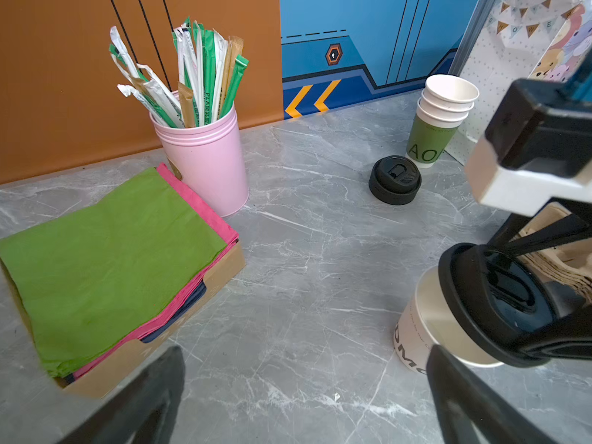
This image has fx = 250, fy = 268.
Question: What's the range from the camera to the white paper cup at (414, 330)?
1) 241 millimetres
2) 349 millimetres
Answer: 1

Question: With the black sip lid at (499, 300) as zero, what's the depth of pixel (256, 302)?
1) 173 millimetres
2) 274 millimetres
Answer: 1

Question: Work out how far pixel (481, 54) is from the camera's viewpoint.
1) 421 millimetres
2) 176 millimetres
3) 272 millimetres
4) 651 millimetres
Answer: 1

